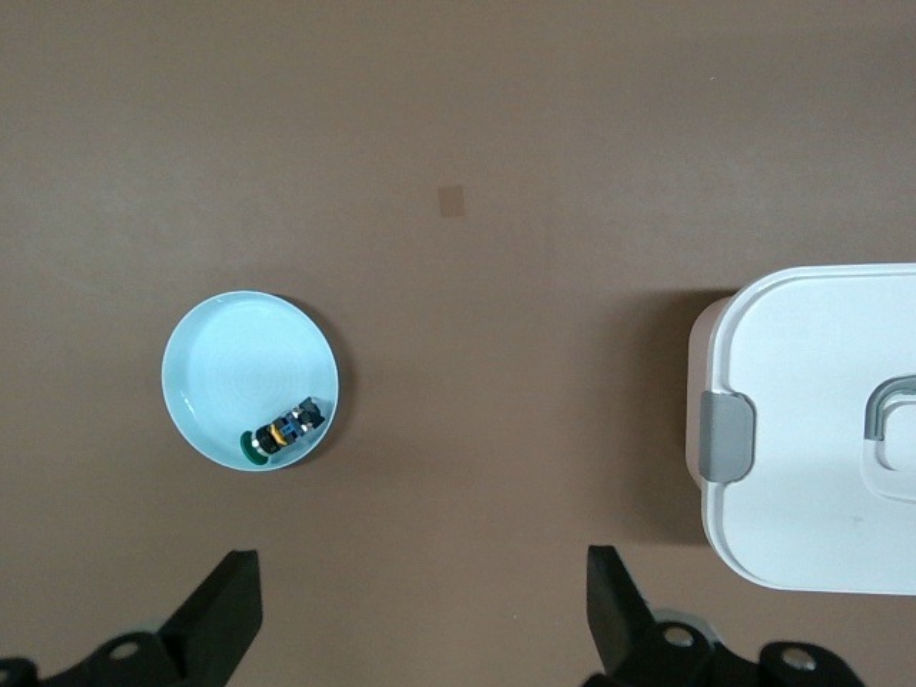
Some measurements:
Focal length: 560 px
<question>To back off from the grey clip, should the gripper slide right or left?</question>
<answer>Left</answer>
<question>Does a move to the right take the gripper toward the box at pixel (815,428)?</question>
<answer>Yep</answer>
